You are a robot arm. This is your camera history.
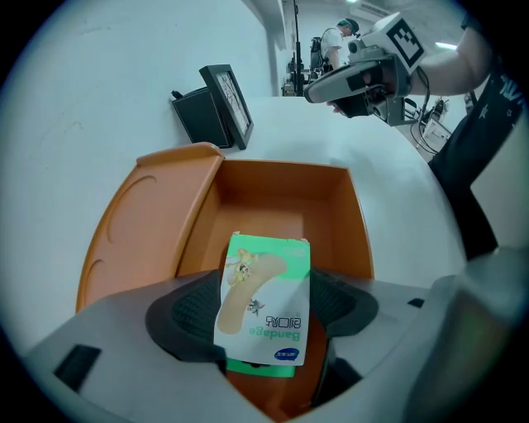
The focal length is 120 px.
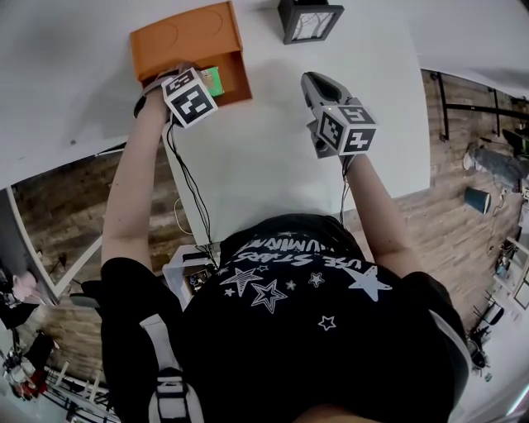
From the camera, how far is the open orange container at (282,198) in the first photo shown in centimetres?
16.9 cm.

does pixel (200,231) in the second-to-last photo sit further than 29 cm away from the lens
No.

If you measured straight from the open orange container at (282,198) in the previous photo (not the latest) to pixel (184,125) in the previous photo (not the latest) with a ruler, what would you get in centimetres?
27.1 cm.

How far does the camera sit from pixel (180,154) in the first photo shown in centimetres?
12.4 cm.

